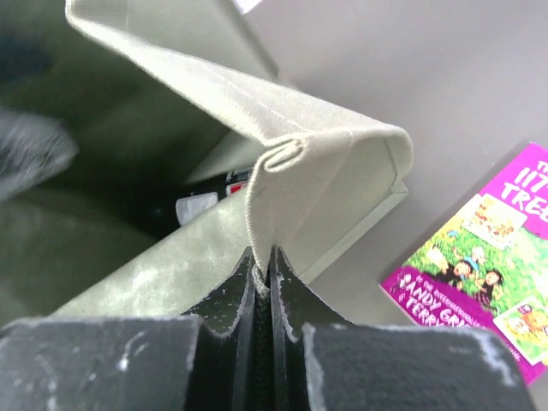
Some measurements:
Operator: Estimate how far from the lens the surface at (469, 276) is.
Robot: Approx. 29.7 centimeters
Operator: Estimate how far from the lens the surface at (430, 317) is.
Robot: Approx. 29.8 centimeters
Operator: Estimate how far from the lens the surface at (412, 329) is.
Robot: Approx. 3.4 centimeters
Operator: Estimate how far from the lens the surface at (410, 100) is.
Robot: Approx. 37.9 centimeters
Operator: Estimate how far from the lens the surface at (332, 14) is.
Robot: Approx. 44.6 centimeters
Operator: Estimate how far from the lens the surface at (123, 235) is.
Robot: Approx. 30.7 centimeters
